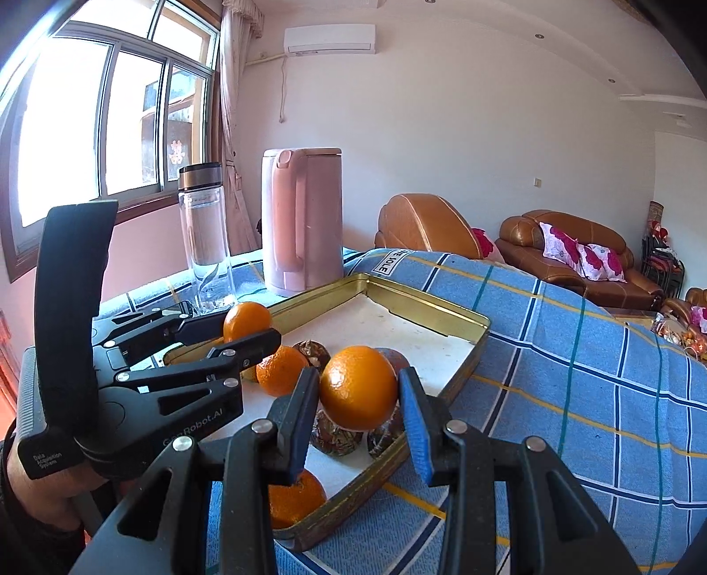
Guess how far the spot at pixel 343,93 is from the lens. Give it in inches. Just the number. 73.6
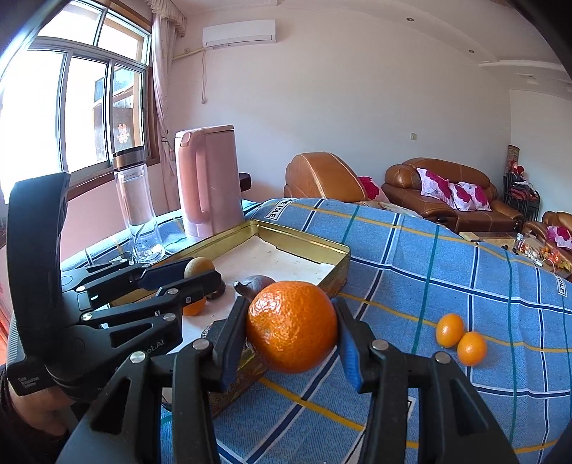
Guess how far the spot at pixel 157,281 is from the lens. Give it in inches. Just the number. 6.0
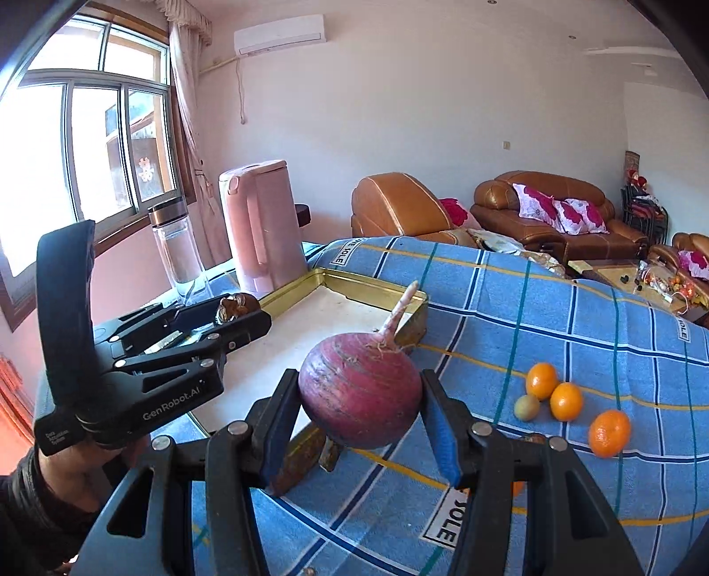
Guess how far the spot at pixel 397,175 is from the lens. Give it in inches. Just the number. 56.0
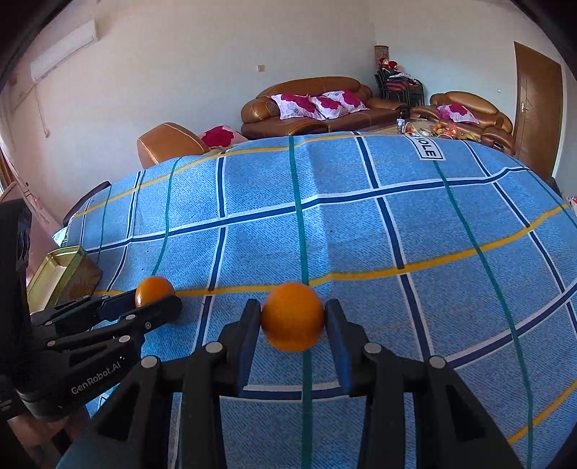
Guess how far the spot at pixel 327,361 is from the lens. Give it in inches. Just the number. 4.7
